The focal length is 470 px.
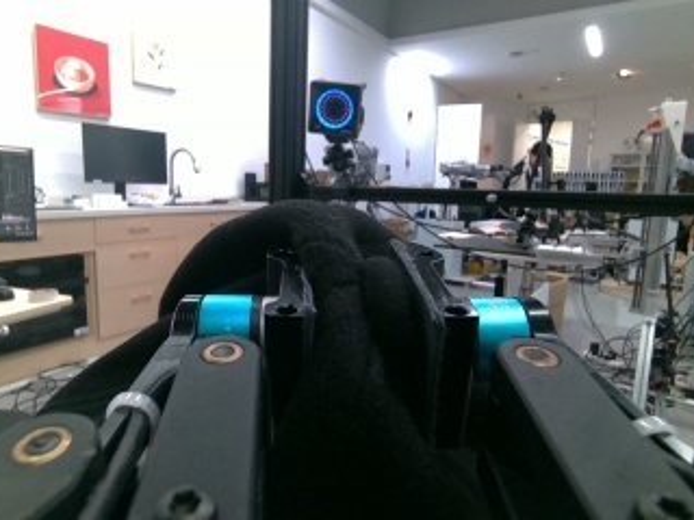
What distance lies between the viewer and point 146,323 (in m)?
2.793

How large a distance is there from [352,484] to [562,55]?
20.350 feet

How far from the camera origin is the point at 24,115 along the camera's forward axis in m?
2.486

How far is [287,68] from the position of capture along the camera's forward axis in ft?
4.170

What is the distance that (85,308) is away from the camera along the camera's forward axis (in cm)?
247.1

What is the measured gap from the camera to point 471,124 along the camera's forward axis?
215.00 inches

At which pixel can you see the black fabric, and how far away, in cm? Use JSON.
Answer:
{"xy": [356, 282], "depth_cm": 9.6}

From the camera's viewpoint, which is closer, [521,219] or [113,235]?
[521,219]

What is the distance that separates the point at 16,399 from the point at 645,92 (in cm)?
634.4

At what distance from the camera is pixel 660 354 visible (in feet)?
7.630

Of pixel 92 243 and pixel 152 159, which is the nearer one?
pixel 92 243

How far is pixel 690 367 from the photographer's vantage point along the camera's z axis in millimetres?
2383

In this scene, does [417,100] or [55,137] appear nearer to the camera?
[55,137]

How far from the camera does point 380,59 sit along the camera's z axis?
5.480 metres

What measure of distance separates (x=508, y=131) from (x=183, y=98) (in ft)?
12.784

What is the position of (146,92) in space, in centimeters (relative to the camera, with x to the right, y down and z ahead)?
(-137.2, -114.8, 309.7)

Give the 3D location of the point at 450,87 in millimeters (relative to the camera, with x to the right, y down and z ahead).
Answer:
(1215, -2062, 5742)

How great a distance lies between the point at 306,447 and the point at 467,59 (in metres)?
6.056
